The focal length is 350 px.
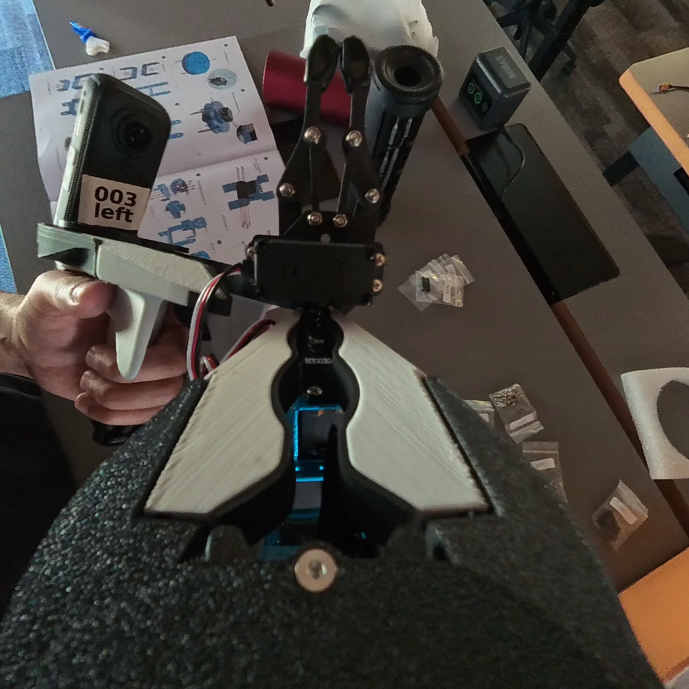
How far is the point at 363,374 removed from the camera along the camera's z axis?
0.320ft

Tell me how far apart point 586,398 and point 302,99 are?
1.656 feet

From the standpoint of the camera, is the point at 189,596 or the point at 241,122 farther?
the point at 241,122

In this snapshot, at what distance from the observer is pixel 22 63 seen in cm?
165.5

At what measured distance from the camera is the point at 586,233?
0.49 metres

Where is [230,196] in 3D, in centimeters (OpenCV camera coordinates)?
(-14.7, -18.5, 43.1)

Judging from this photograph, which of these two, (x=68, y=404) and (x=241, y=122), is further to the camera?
(x=241, y=122)

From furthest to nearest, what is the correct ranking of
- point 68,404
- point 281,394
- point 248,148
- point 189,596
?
point 248,148
point 68,404
point 281,394
point 189,596

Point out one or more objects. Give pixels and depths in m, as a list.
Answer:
- instruction sheet (191, 145): 0.436 m

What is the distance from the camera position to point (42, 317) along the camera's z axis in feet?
0.58

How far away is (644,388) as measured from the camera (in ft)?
1.40

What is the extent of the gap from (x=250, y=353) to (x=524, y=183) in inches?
20.79

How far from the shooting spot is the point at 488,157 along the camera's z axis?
50.3 cm

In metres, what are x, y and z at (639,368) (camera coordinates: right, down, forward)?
(0.350, 0.029, 0.449)

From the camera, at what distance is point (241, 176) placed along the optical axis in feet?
1.44

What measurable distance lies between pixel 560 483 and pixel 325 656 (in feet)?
1.44

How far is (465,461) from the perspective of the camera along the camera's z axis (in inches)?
2.92

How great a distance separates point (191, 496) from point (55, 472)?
0.36 metres
